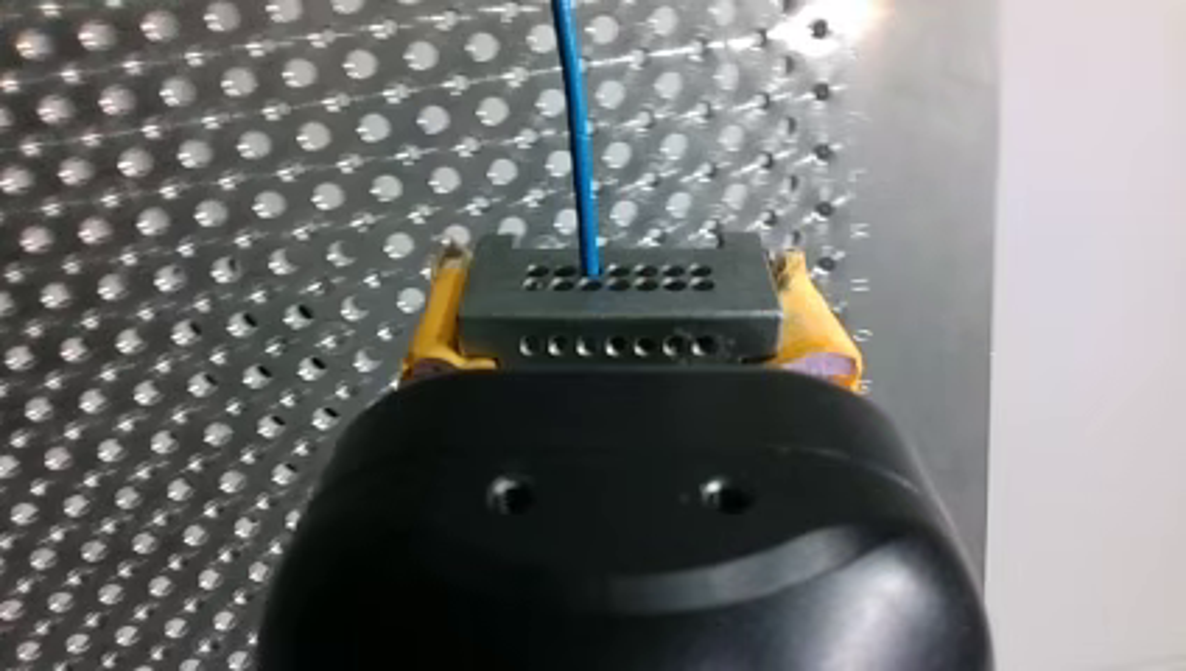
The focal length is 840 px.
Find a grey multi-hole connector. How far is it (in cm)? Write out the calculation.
Position in the image: (678, 306)
Edge pixels: (462, 300), (776, 300)
Size in the image = 776 - 462 = 314 px
Real size ≈ 4.3 cm
Distance from the camera = focal length × real size / size in the image = 840 × 4.3 / 314 = 11.5 cm
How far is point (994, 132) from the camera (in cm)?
29.4
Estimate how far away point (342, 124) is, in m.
0.282
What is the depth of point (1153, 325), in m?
0.333
